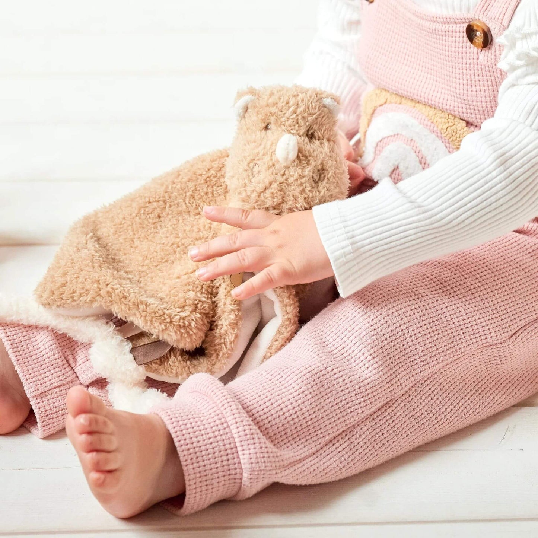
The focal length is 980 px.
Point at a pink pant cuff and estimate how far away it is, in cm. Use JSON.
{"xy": [203, 442], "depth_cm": 64.3}
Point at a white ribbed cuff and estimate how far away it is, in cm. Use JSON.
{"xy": [369, 231], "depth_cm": 70.3}
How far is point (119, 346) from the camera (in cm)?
71.3
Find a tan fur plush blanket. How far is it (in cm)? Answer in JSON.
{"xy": [173, 222], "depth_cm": 76.9}
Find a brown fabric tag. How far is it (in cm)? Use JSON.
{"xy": [149, 351], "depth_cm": 71.9}
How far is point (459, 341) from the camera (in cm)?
71.6
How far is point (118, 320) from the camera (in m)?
0.733
